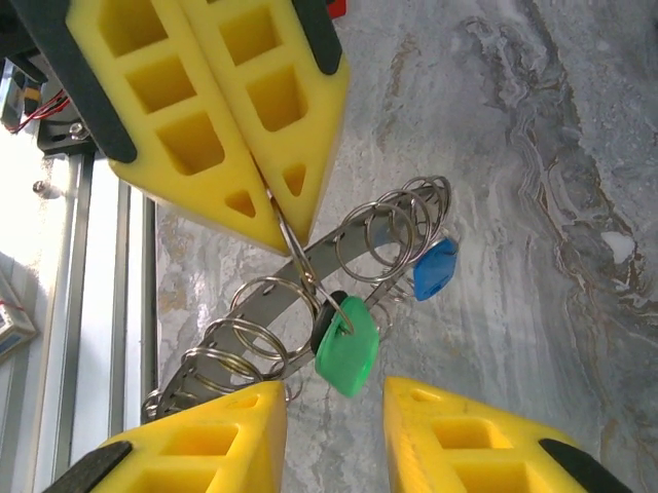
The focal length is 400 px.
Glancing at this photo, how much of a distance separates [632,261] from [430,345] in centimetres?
13.7

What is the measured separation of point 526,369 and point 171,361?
204mm

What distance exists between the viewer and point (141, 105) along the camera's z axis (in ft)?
0.250

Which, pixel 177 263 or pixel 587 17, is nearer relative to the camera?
pixel 177 263

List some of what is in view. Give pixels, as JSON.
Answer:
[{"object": "silvery metal keyring", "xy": [344, 247]}, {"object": "small green-headed key", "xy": [344, 358]}, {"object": "small blue-headed key", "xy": [435, 268]}]

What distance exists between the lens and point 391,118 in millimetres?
301

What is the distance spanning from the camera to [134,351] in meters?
0.240

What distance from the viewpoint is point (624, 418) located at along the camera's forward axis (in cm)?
20.9

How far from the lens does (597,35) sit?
1.064 ft

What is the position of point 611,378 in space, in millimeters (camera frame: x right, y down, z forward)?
(154, 72, 217)

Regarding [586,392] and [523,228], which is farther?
[523,228]

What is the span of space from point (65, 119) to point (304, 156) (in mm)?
315

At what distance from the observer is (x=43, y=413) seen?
0.227 metres

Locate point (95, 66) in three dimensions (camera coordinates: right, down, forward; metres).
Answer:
(-0.043, -0.033, 0.072)

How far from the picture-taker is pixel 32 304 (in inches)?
10.03

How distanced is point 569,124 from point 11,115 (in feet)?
1.380

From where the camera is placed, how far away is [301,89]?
8.1 centimetres

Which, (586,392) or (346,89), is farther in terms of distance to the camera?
(586,392)
